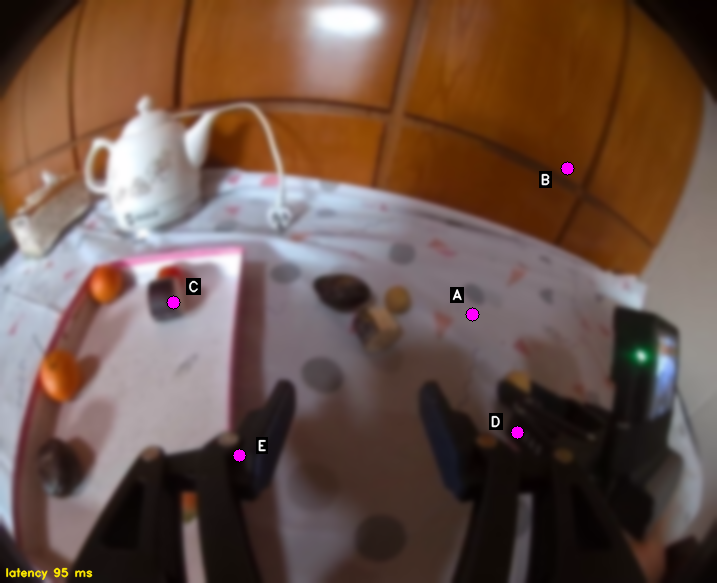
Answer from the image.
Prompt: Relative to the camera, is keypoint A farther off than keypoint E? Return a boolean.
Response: true

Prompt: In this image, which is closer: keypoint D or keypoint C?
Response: keypoint D

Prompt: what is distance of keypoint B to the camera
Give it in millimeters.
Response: approx. 334 mm

